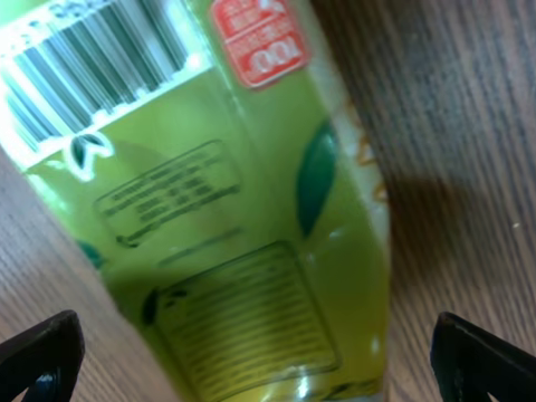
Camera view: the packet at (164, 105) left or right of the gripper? Left
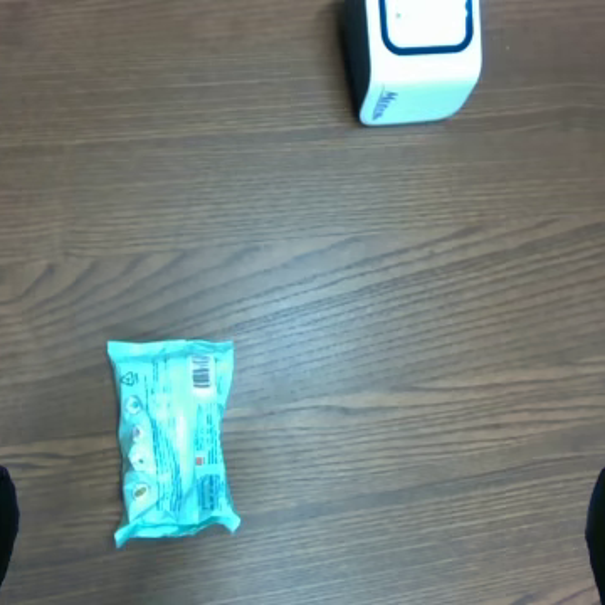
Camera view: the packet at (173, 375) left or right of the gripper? Left
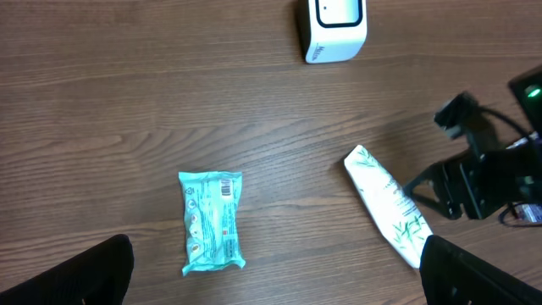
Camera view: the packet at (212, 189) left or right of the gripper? Left
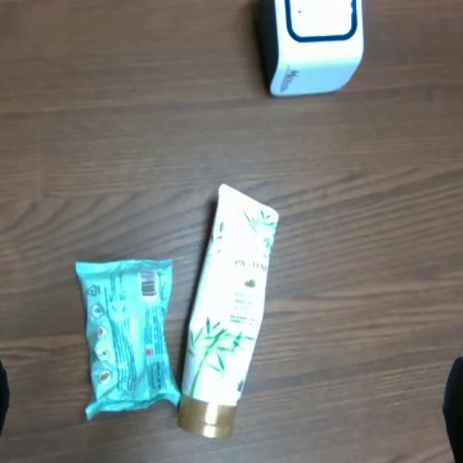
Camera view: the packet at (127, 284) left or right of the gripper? Left
